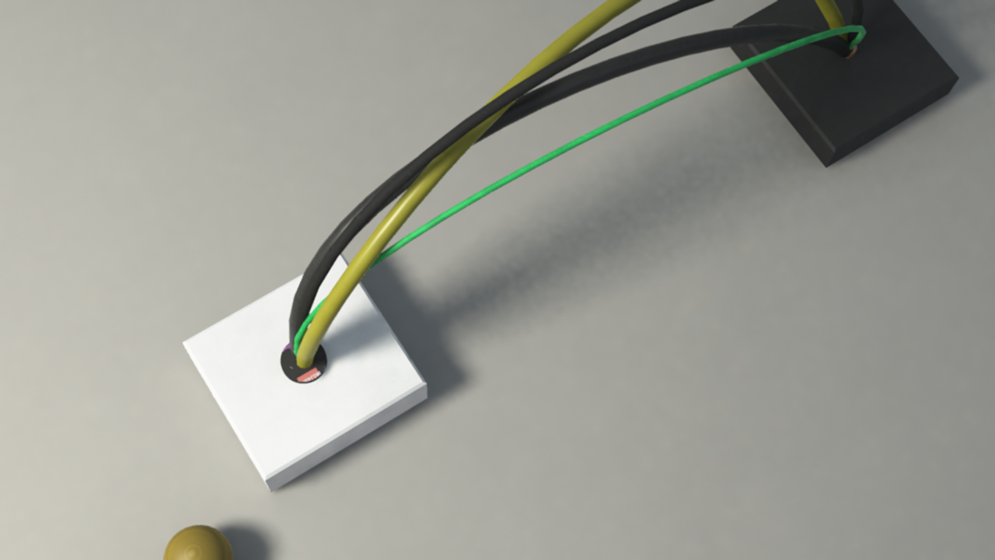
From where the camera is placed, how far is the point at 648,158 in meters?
1.017

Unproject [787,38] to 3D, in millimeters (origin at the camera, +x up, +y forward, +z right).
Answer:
(157, 919, 189)

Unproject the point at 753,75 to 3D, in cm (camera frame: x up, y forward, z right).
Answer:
(15.1, 104.1, 18.9)

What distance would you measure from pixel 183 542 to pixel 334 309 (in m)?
0.176

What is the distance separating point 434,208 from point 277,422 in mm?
197

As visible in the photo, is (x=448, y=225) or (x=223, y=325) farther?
(x=448, y=225)

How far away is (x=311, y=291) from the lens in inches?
32.75

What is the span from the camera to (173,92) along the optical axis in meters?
1.023

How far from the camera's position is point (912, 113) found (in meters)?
1.030

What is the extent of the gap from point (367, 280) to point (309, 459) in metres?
0.138

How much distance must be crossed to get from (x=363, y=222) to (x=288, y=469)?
7.50 inches

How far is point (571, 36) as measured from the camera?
80.6 cm

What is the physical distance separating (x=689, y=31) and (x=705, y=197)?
13.7 centimetres

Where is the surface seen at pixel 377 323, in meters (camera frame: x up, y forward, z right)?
(-0.028, 0.925, -0.079)

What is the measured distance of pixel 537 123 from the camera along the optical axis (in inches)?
40.33

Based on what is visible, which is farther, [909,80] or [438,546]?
[909,80]

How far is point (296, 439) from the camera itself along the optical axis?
0.895 metres

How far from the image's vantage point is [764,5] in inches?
42.03

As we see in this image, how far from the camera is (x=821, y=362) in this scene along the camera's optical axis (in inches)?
37.98

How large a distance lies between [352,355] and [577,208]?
0.200m
